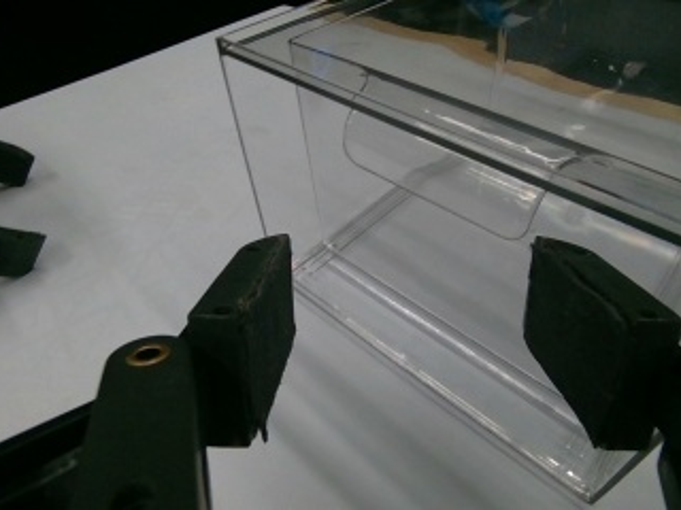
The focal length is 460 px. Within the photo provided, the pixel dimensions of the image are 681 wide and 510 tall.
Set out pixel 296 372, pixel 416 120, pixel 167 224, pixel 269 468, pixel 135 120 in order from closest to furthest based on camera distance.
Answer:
pixel 416 120, pixel 269 468, pixel 296 372, pixel 167 224, pixel 135 120

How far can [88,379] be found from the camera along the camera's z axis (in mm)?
198

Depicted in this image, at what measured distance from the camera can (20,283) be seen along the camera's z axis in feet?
0.789

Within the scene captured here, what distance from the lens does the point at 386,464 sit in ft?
0.532

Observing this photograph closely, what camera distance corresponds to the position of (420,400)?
0.584 feet

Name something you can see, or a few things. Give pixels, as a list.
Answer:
- box [518,160]

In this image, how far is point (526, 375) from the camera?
179 mm

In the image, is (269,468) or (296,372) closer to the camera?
(269,468)

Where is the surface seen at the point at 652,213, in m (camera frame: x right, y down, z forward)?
(0.056, -0.007, 0.078)

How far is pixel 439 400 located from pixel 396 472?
0.032 meters

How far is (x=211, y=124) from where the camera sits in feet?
1.113

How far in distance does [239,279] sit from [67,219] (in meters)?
0.236

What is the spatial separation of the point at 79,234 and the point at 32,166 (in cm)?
9.1

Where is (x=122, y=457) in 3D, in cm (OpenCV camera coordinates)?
(-2.4, 2.3, 5.3)

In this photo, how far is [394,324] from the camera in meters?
0.204

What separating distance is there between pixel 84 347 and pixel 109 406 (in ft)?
0.565

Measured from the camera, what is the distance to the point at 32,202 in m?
0.289

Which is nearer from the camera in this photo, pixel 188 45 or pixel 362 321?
pixel 362 321
